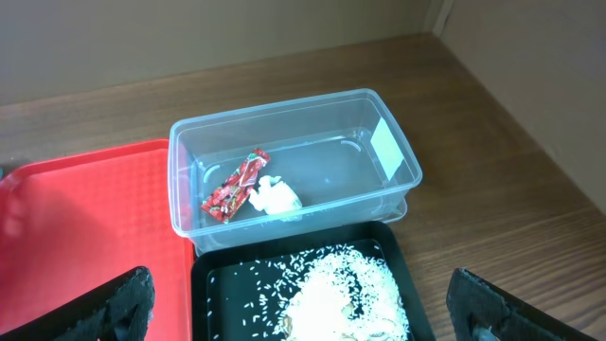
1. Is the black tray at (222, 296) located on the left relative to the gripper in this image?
Yes.
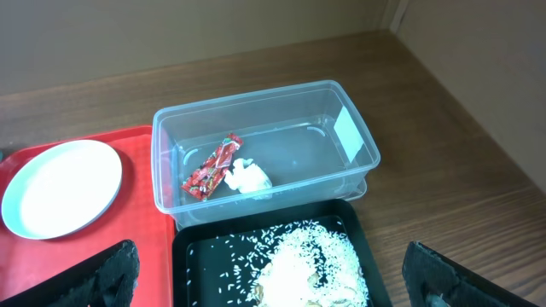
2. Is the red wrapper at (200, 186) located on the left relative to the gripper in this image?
Yes.
